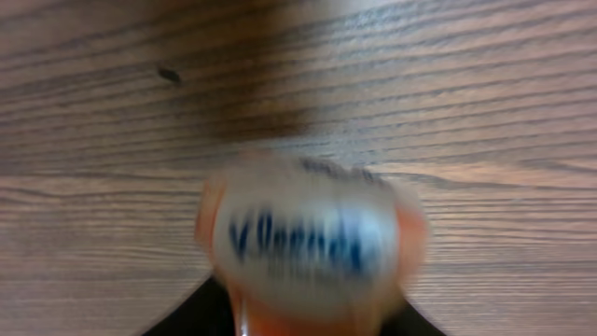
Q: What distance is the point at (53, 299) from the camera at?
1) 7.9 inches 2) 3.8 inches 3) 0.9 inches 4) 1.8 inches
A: 1
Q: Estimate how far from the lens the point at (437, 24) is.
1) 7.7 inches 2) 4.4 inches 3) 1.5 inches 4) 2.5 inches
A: 2
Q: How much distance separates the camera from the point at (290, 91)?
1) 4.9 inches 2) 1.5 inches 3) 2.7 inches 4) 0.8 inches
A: 1
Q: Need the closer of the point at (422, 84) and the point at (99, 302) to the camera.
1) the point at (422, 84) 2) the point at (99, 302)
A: 1
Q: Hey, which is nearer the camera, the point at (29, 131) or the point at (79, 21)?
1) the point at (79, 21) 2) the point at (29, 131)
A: 1
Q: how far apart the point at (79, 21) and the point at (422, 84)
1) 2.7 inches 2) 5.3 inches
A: 2
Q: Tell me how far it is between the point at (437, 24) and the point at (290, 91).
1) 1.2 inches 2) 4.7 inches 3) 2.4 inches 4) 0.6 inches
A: 3
